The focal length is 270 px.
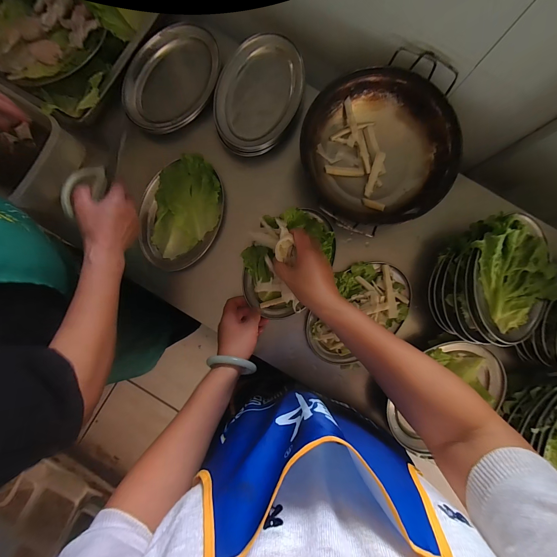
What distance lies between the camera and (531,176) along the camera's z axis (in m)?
0.48

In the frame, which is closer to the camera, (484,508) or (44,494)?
(484,508)

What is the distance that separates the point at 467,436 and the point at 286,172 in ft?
1.64

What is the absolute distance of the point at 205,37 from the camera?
48.8cm

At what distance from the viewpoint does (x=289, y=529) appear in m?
0.20

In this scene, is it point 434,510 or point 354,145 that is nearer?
point 434,510

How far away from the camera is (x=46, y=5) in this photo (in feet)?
1.55

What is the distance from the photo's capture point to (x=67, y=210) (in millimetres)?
373

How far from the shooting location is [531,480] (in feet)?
0.72

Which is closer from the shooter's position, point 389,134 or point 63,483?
point 389,134

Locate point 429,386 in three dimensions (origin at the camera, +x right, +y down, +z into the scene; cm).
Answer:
(17.2, 12.3, 30.5)

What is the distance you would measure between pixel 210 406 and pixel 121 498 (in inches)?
4.97

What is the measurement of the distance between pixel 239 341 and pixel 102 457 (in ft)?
4.20

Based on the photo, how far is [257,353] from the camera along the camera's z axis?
50.9cm

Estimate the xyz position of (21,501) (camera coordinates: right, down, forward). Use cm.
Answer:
(-100.7, 87.4, 105.1)

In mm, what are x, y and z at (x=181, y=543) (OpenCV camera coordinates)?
(-72, 198, 200)

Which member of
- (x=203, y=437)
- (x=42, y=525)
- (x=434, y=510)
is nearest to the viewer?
(x=434, y=510)

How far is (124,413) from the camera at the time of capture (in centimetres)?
125.8

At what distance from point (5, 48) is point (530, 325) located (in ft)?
3.33

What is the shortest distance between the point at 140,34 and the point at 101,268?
44.5cm

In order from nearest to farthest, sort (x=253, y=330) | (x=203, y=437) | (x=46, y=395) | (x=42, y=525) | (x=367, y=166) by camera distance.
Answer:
(x=46, y=395) → (x=203, y=437) → (x=253, y=330) → (x=367, y=166) → (x=42, y=525)

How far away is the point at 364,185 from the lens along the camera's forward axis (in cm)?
49.2

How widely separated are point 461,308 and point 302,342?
0.900 feet
